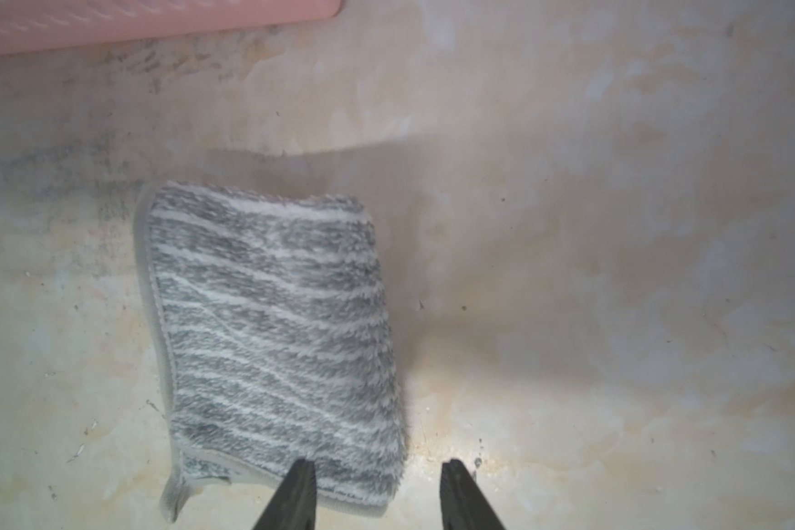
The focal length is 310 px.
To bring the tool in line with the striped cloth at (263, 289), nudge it left.
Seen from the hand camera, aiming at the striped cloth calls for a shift up.
